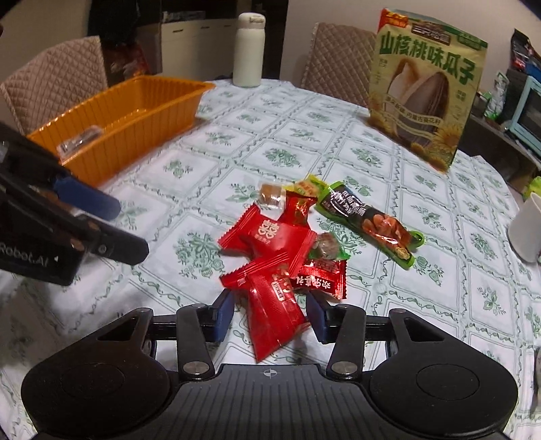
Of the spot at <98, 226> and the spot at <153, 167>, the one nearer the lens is the spot at <98, 226>.
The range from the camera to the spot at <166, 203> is ten inches.
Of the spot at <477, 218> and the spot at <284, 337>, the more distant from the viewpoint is the spot at <477, 218>.
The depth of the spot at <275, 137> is fourteen inches.
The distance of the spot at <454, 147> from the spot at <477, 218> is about five inches.
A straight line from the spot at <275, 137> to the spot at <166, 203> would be eight inches long.
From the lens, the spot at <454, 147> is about twelve inches away.
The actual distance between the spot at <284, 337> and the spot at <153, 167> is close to ten inches.
